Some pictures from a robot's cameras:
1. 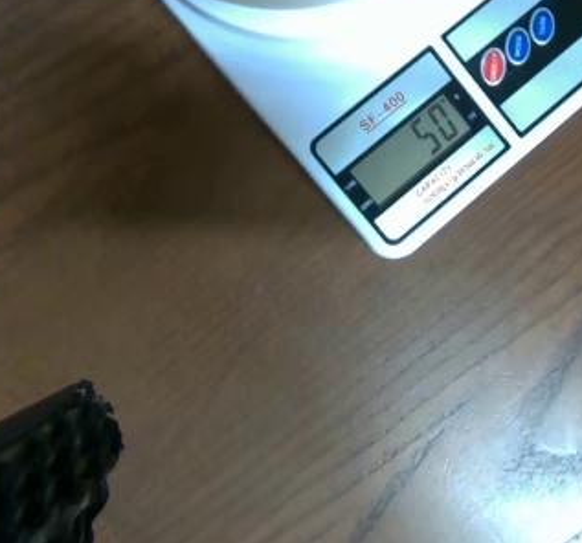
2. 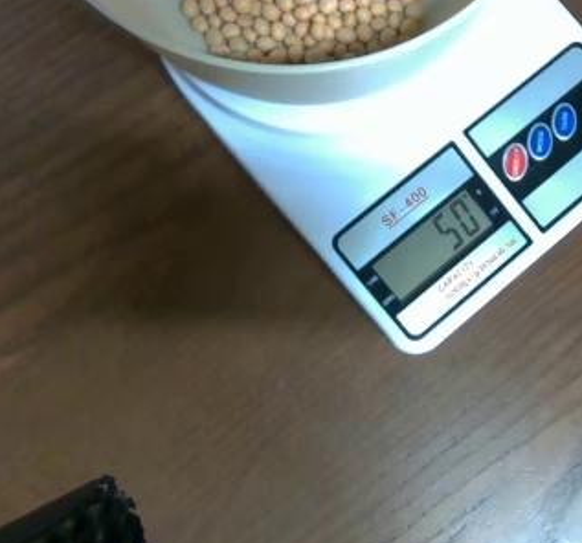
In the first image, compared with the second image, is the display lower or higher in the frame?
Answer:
higher
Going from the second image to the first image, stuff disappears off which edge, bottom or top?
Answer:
top
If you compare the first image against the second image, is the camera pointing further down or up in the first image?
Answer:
down
